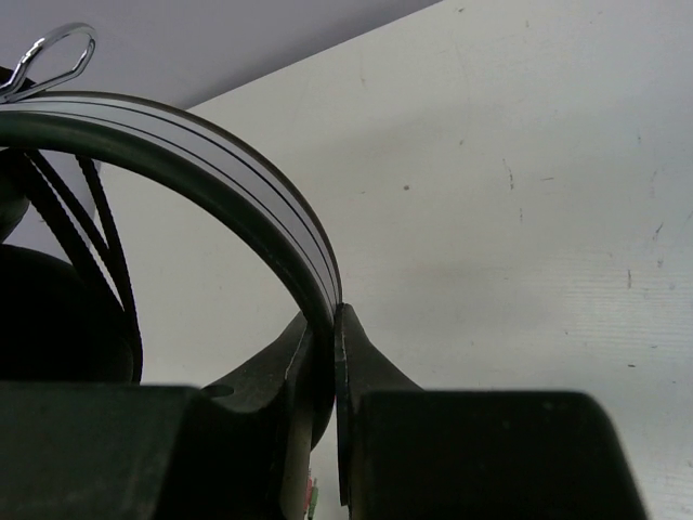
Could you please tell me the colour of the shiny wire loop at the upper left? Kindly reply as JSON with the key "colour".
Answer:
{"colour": "silver"}
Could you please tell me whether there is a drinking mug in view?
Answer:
No, there isn't a mug.
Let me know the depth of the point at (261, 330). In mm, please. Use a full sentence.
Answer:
From the lens, the point at (261, 330) is about 560 millimeters away.
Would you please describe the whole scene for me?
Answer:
A pair of dark gripper fingers at the bottom of the view meets around a curved, dark-edged band with a pale striped surface. Dark rounded shapes and thin straps sit inside the curve on the left, and a shiny wire loop is at the upper left. Behind it all is a pale surface with small scuffs and specks, beside a greyish-lilac area.
